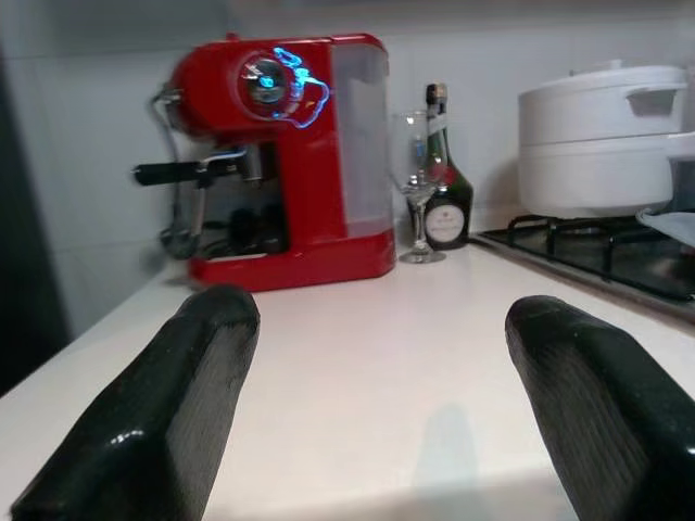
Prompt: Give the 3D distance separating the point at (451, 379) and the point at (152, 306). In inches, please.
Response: 14.1 in

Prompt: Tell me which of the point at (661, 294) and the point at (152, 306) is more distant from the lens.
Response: the point at (152, 306)

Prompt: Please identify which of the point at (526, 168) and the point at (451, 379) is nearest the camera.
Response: the point at (451, 379)

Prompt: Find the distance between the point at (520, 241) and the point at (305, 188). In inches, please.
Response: 12.0 in

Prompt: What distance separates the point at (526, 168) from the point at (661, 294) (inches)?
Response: 11.7 in

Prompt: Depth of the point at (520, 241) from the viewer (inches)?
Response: 23.6 in

